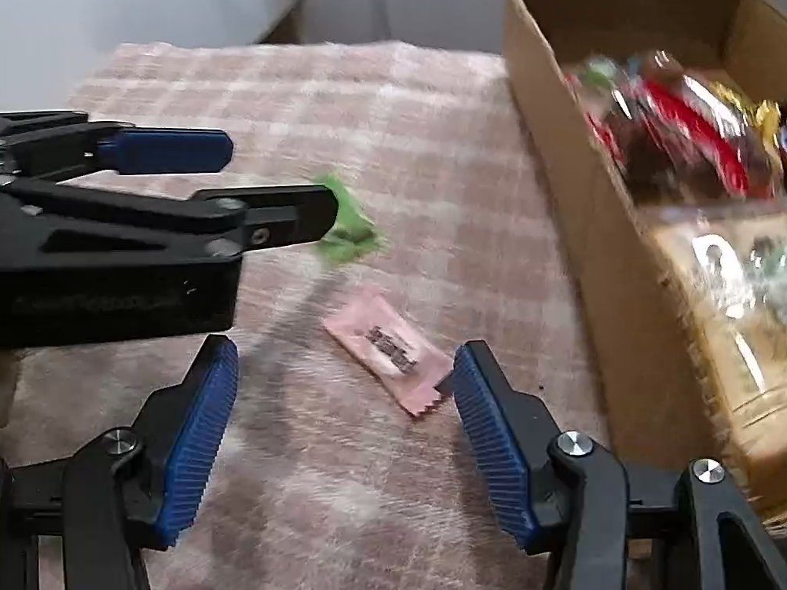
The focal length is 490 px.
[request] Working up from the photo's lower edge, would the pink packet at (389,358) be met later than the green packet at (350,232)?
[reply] No.
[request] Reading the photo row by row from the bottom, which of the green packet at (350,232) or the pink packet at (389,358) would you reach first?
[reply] The pink packet.
